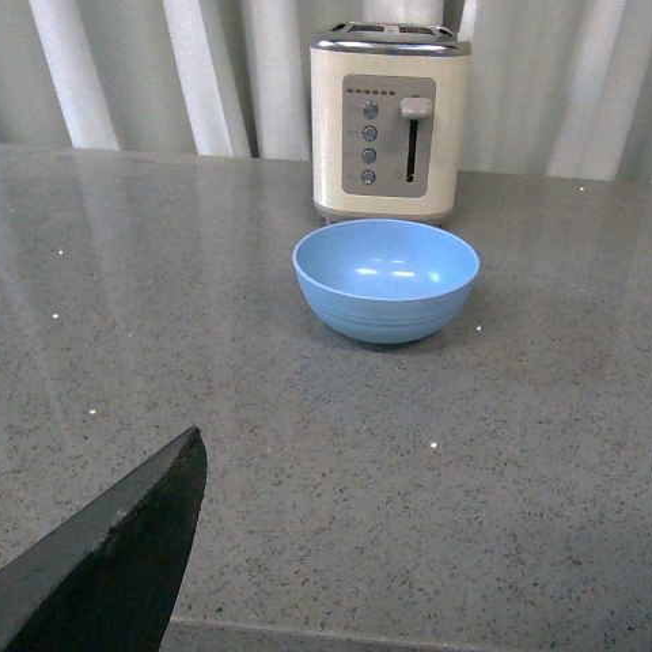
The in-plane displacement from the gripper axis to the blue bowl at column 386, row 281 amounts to 0.1 cm to the right and 12.2 cm down.
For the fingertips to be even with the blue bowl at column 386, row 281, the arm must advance 34.2 cm.
